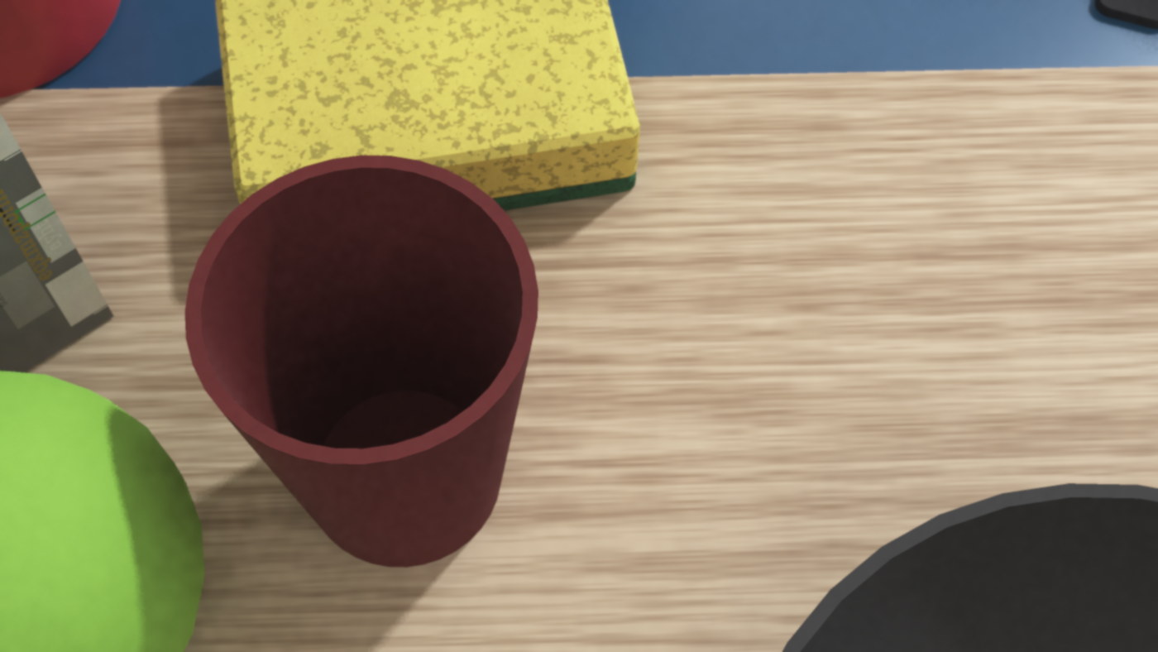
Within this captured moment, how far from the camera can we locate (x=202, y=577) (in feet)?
1.017

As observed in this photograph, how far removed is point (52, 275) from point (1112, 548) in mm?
244

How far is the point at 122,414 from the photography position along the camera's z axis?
30.5 cm

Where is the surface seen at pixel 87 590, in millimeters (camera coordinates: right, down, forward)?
(-91, 49, 277)

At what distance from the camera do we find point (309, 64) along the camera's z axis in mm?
380

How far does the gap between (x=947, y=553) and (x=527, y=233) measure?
0.142m

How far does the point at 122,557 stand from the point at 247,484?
7.4 cm

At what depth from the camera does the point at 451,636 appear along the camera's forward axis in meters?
0.339

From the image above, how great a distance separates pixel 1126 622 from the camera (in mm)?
320

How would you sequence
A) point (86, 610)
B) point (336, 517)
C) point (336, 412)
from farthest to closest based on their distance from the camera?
point (336, 412), point (336, 517), point (86, 610)

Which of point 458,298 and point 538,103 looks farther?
point 538,103

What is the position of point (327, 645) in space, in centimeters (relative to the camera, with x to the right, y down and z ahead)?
(-5.7, 7.2, 33.8)

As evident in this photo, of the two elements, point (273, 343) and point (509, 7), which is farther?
point (509, 7)

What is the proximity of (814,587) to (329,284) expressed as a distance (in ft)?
0.429

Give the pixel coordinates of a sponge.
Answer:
[433,92]

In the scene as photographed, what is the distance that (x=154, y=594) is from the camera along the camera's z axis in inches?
11.34

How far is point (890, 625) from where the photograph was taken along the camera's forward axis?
308mm

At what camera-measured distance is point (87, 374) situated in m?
0.369
